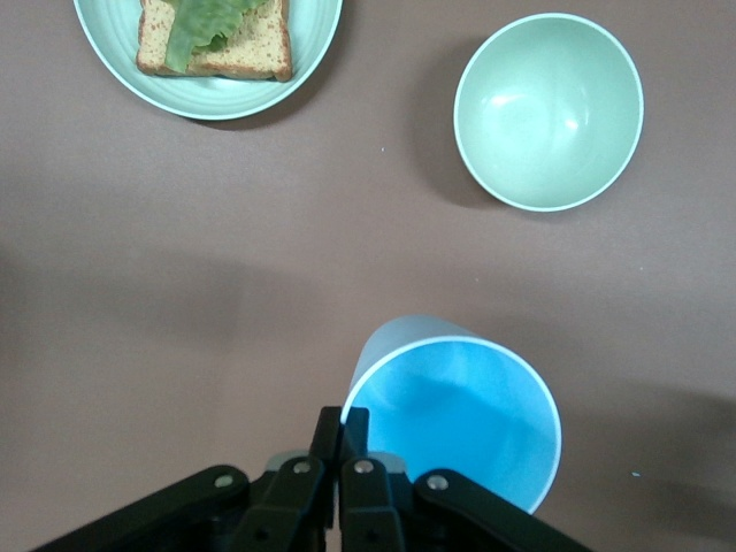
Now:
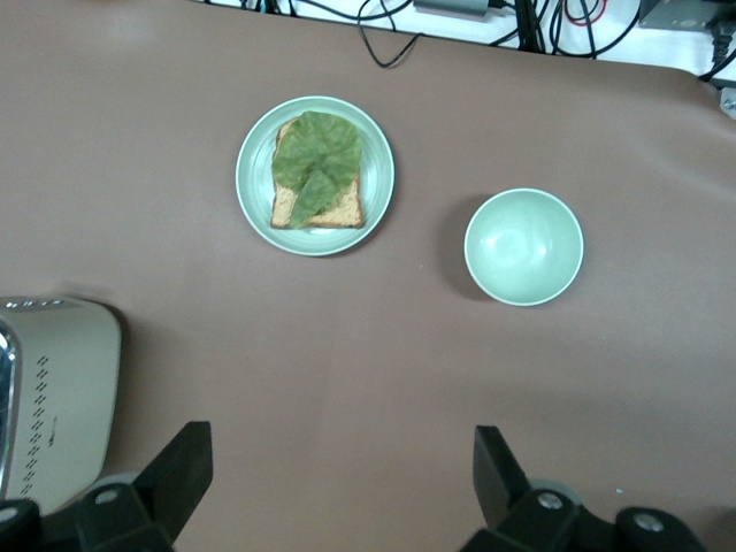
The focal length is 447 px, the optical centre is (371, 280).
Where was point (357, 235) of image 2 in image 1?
[282, 90]
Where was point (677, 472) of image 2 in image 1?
[719, 449]
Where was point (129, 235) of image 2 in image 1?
out of view
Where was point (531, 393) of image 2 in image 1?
[535, 343]
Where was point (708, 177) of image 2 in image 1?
out of view
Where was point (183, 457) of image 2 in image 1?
on the gripper
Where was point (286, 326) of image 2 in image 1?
[174, 235]
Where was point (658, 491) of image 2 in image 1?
[690, 473]
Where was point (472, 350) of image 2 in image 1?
[454, 279]
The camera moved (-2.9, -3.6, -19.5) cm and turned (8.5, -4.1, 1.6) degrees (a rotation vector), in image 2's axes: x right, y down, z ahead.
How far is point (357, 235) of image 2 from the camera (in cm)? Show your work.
Same point in image 1: (282, 90)
Lens distortion: small
Corrected for the turn = (282, 90) rotated by (-8.5, 4.1, -1.6) degrees = (314, 168)
Parallax in y = 168 - 235 = -67 px
Pixels from centre = 168 - 280 = -112 px
Depth = (focal length * move down - pixels from centre * move ahead) / parallax = (447 * (-3.6) - (-112) * (-19.5)) / (-67) = (-1609.2 - 2184) / (-67) = -3793.2 / (-67) = 56.6 cm
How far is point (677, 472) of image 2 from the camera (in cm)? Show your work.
Same point in image 1: (719, 449)
Lens distortion: small
Corrected for the turn = (719, 449) rotated by (-8.5, 4.1, -1.6) degrees = (809, 532)
Parallax in x = 809 - 677 = 132 px
Pixels from centre = 809 - 371 = 438 px
Depth = (focal length * move right - pixels from centre * move ahead) / parallax = (447 * (-2.9) - 438 * (-19.5)) / 132 = (-1296.3 - (-8541)) / 132 = 7244.7 / 132 = 54.9 cm
